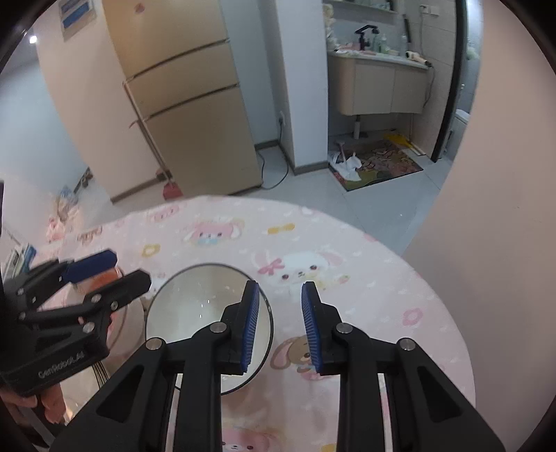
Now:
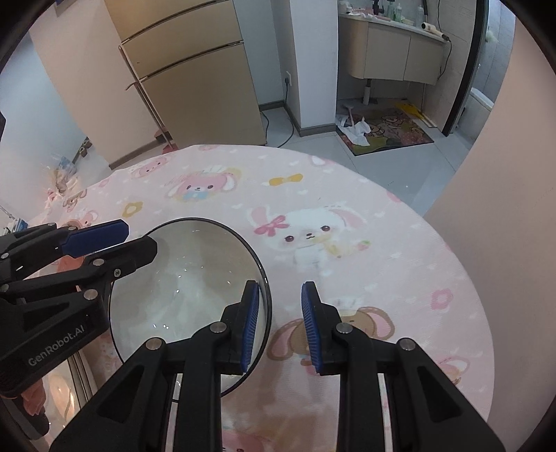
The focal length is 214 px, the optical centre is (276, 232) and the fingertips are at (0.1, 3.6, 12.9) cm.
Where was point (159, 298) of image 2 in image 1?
[178, 332]
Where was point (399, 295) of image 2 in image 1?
[374, 316]
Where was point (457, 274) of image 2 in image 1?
[427, 296]
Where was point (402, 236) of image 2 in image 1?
[376, 269]
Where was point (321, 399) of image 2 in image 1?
[320, 403]
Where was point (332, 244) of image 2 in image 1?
[318, 280]
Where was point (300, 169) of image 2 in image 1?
[292, 219]
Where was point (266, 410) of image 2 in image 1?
[270, 412]
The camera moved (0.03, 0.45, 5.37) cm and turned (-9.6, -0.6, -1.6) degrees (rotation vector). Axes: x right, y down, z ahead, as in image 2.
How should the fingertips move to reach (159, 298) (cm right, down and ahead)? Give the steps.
Match in image 1: (178, 332)
Lens distortion: too large to triangulate
Depth ≈ 13.7 cm
Right of the camera ≈ -8.8 cm
Down from the camera ≈ 5.0 cm
From the fingertips = (right, down, depth) - fingertips = (-8.8, 5.0, 13.7) - (0.1, 3.6, 12.9) = (-8.9, 1.4, 0.8) cm
Is that point where the fingertips would close? no
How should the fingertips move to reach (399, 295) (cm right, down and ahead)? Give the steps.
Match in image 1: (374, 316)
Lens distortion: too large to triangulate
Depth ≈ 14.9 cm
Right of the camera ≈ 10.0 cm
Down from the camera ≈ 5.2 cm
From the fingertips = (right, down, depth) - fingertips = (10.0, 5.2, 14.9) - (0.1, 3.6, 12.9) = (9.9, 1.6, 2.0) cm
Is that point where the fingertips would close? no
